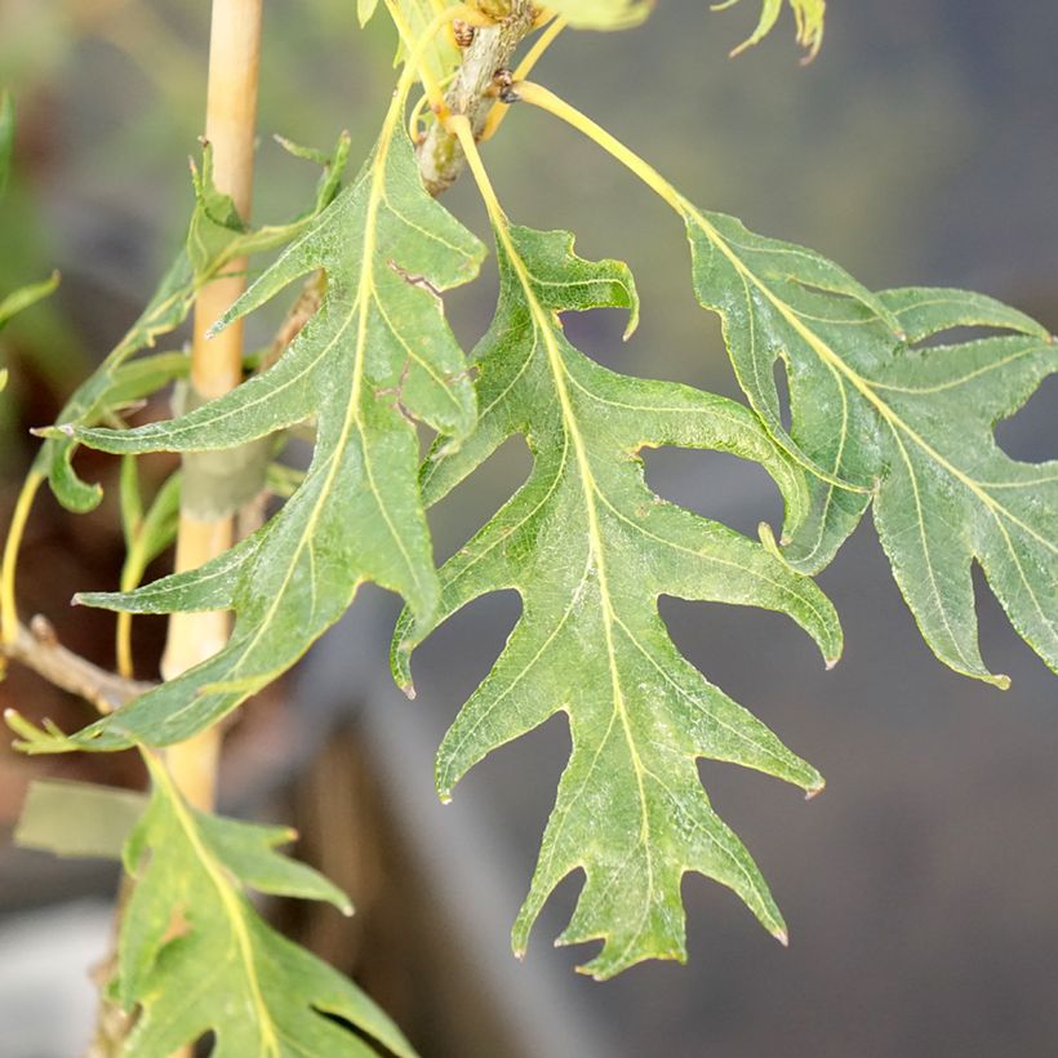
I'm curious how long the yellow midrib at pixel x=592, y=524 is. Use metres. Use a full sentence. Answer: The longest measurement of the yellow midrib at pixel x=592, y=524 is around 0.112 m.
